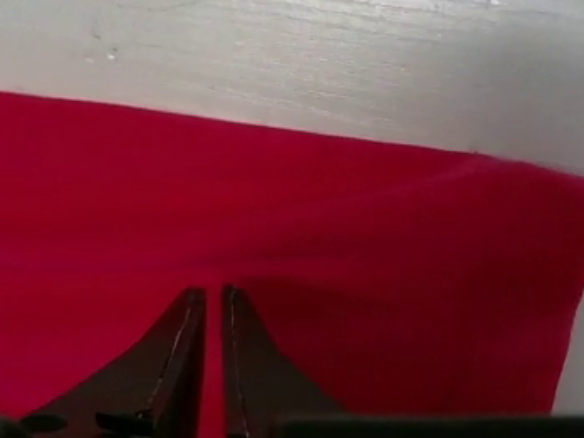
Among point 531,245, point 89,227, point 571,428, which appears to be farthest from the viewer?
point 89,227

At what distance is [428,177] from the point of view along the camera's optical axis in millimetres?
150

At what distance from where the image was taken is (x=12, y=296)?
0.184 metres

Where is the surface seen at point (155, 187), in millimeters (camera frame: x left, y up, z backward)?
(35, 8, -166)

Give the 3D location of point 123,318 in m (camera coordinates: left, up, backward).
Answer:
(0.046, -0.027, -0.177)

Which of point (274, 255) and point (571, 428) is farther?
point (274, 255)

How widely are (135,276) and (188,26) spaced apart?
0.066 metres

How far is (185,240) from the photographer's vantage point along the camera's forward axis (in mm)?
167

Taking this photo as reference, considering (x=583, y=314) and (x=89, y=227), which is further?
(x=89, y=227)

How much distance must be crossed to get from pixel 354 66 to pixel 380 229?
37 millimetres

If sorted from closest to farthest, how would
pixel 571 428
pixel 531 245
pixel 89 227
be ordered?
pixel 571 428 → pixel 531 245 → pixel 89 227

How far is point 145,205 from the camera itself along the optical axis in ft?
0.550

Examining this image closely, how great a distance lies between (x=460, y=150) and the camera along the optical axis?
0.149m

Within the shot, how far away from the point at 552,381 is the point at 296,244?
0.067 m

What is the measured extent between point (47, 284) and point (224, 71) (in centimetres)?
7.9

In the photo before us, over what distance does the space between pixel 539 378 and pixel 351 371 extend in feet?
0.141

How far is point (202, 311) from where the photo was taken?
0.125m

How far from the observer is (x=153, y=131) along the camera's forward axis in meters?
0.165

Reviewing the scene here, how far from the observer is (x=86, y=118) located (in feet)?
0.554

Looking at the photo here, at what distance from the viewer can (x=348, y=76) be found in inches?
5.91

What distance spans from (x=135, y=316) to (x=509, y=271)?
0.096m

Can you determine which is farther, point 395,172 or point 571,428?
point 395,172

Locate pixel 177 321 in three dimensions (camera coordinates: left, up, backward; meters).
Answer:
(0.021, -0.018, -0.116)
